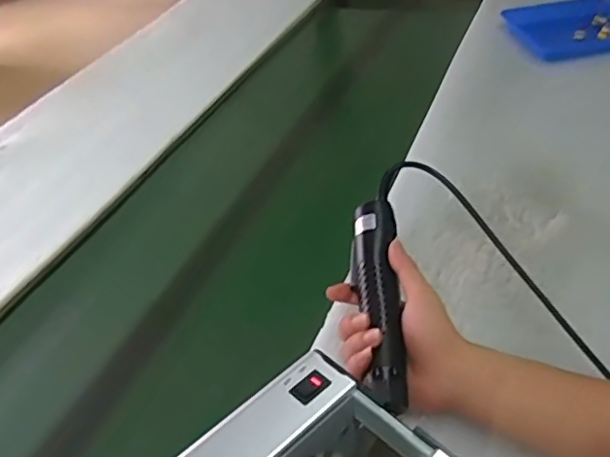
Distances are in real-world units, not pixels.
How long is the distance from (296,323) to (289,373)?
0.510 meters

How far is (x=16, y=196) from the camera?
84.9 cm

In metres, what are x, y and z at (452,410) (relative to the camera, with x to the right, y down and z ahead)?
(0.117, 0.144, 0.464)

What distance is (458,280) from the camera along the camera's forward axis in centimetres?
58.6

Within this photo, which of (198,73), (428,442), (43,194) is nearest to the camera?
(428,442)

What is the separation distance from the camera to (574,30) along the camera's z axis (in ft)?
3.177

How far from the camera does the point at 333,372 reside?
36.3 centimetres

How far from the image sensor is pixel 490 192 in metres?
0.678

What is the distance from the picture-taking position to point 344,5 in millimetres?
1295

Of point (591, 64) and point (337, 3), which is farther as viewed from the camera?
point (337, 3)

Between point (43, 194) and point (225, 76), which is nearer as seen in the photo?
point (43, 194)

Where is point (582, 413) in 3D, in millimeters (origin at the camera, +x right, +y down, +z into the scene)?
(208, 138, 426)

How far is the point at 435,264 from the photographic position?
0.619 m

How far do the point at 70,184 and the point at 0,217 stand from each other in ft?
0.323

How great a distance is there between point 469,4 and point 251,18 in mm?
422

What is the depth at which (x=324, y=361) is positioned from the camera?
0.369 meters

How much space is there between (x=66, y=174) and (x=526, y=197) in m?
0.607

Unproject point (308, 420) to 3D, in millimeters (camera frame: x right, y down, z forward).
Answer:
(3, 107, 340)

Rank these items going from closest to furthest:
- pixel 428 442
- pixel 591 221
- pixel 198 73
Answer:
pixel 428 442, pixel 591 221, pixel 198 73

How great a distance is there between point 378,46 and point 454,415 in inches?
38.46

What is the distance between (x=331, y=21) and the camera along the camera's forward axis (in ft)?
4.259

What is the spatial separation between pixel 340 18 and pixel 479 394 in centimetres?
100.7

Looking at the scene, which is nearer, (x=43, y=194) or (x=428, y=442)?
(x=428, y=442)
